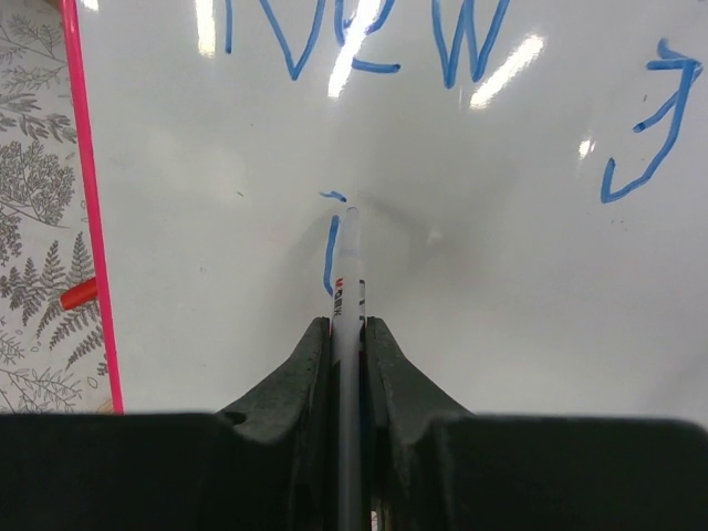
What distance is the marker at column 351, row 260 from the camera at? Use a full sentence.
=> The z-distance from the camera to the marker at column 351, row 260 is 15.2 centimetres.
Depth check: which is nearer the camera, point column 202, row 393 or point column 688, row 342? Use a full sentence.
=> Comparing point column 202, row 393 with point column 688, row 342, the nearer to the camera is point column 688, row 342.
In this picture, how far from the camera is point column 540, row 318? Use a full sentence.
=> From the viewpoint of this photo, point column 540, row 318 is 20.8 centimetres away.
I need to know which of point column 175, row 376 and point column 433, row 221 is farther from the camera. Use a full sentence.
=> Of point column 175, row 376 and point column 433, row 221, the more remote from the camera is point column 175, row 376.
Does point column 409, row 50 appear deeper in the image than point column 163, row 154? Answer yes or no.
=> No
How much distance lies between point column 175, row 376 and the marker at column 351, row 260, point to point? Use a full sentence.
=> The vector from point column 175, row 376 to the marker at column 351, row 260 has a length of 15.1 centimetres.
